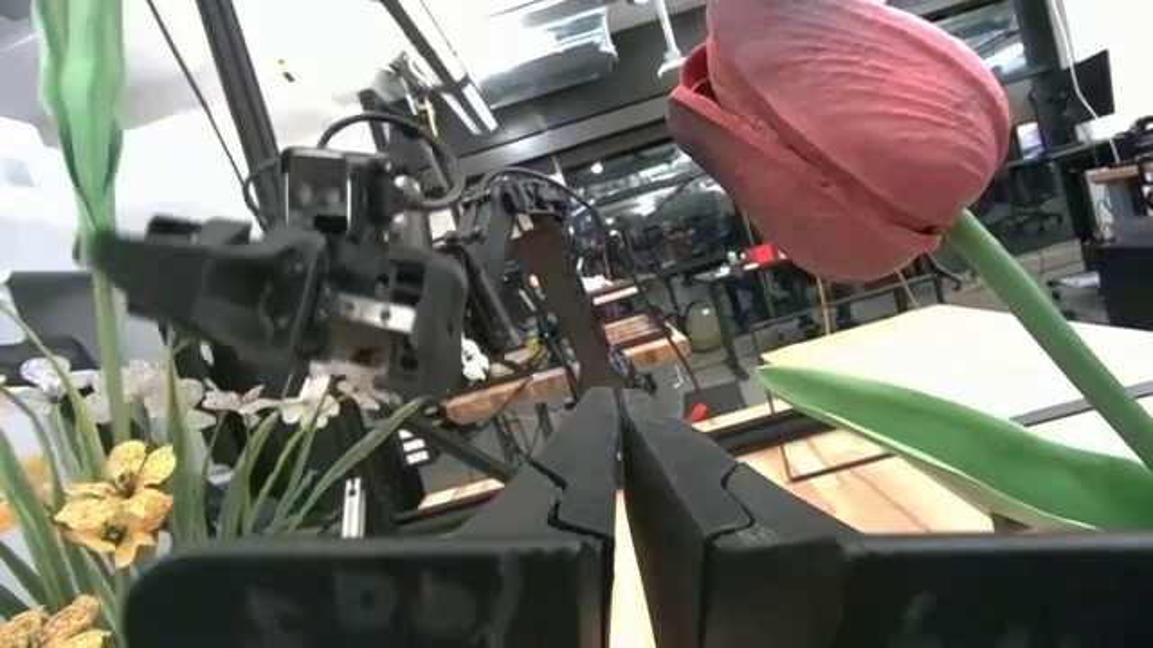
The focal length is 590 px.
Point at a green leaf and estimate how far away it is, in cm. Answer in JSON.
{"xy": [1034, 479], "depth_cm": 9.4}
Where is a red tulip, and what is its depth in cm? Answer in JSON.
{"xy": [838, 107], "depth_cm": 7.2}
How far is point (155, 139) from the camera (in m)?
3.448
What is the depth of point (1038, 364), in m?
0.389
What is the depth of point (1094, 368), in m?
0.084
